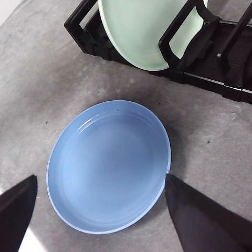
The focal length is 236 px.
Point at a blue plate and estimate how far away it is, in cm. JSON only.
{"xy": [109, 165], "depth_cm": 35.7}
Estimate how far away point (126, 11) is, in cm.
32.5
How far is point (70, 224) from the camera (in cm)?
31.8
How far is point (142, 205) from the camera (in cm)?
30.1
